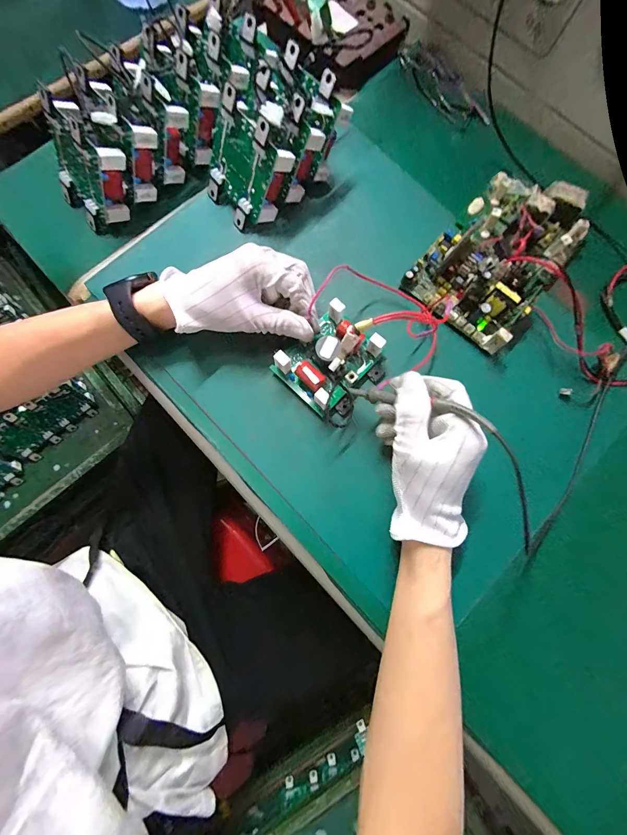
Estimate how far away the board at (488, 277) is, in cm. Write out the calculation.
Opposite edges: (567, 182), (454, 329)
Real size ≈ 19.5 cm
Size in the image = sqrt((567 - 454)^2 + (329 - 182)^2) = 185 px
Focal length ≈ 320 px
Distance = focal length * real size / size in the image = 320 * 19.5 / 185 = 33.7 cm
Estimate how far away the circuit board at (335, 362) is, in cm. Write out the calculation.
Opposite edges: (379, 333), (308, 407)
Real size ≈ 9.7 cm
Size in the image = sqrt((379 - 308)^2 + (407 - 333)^2) = 103 px
Distance = focal length * real size / size in the image = 320 * 9.7 / 103 = 30.1 cm
